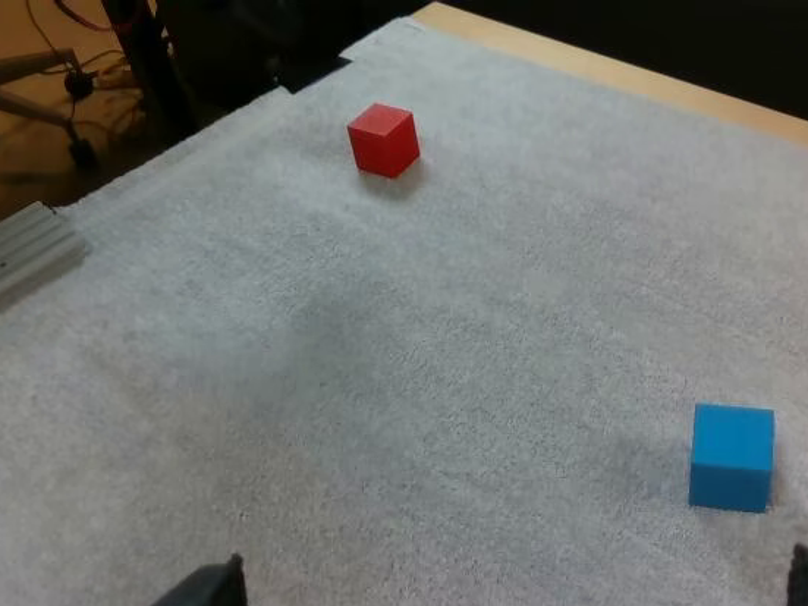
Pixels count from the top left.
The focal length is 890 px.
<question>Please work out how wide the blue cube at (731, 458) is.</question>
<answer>1.6 in</answer>
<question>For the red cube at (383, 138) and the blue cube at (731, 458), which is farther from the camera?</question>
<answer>the red cube</answer>
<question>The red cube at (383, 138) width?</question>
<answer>2.1 in</answer>
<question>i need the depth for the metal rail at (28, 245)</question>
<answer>27.3 in</answer>
